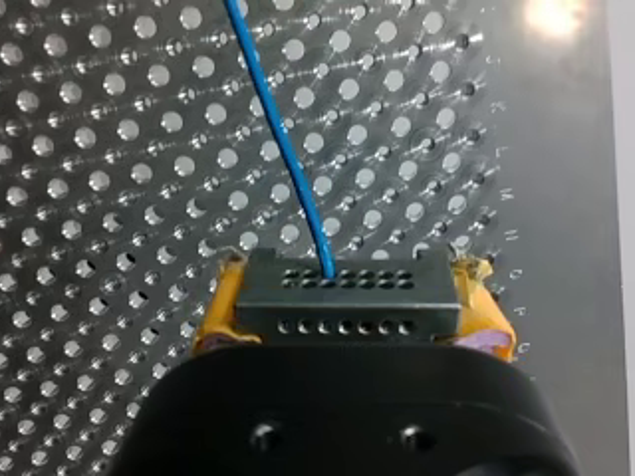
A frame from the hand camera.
**Question:** i need the depth for the spot at (366,165)
Answer in cm. Write numbers in words.
**Answer:** Twenty-eight centimetres.

**Question:** What's the distance to the spot at (584,94) from the camera position? Answer in cm. Write numbers in words.
**Answer:** Twenty-eight centimetres.

**Question:** please estimate depth for the spot at (157,320)
Answer in cm. Write numbers in words.
**Answer:** Thirty-one centimetres.

**Question:** Tell me the distance between the camera and the spot at (223,44). Answer in cm. Write numbers in words.
**Answer:** Twenty-six centimetres.

